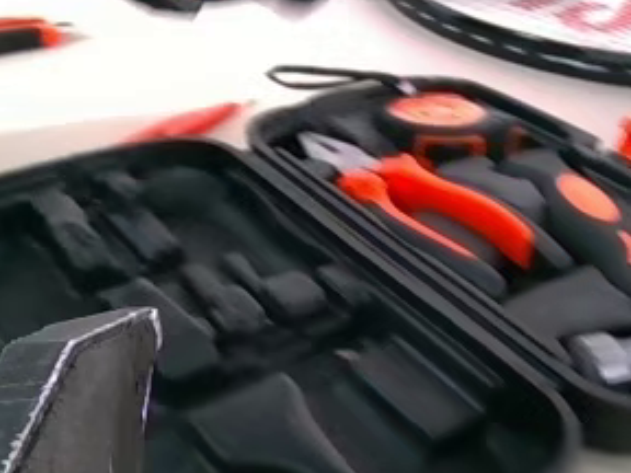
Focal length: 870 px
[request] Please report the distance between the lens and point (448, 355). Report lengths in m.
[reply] From where the picture was taken, point (448, 355) is about 0.277 m away.
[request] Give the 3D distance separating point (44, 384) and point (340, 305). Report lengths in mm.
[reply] The segment joining point (44, 384) and point (340, 305) has a length of 232 mm.
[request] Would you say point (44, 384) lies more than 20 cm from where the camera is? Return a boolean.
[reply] False
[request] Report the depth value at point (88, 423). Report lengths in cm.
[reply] The depth of point (88, 423) is 7.8 cm.
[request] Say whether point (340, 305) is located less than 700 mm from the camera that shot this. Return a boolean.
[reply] True
